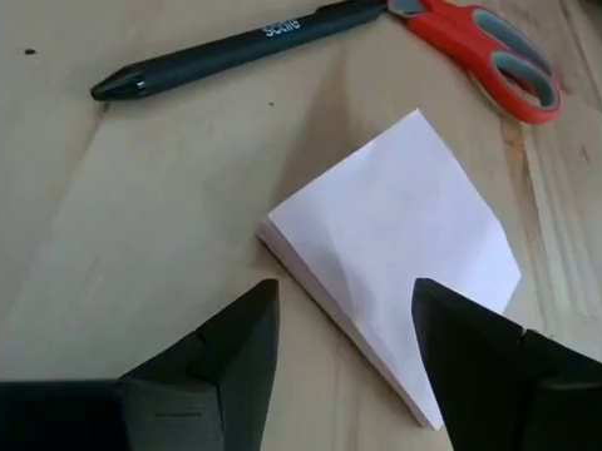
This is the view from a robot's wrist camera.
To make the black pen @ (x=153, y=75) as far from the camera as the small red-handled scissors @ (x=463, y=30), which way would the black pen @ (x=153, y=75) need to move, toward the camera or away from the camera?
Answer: away from the camera
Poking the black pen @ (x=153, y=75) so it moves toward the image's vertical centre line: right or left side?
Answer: left
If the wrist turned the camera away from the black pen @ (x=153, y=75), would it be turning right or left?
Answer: right
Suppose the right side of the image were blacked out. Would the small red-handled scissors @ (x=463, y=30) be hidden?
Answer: yes
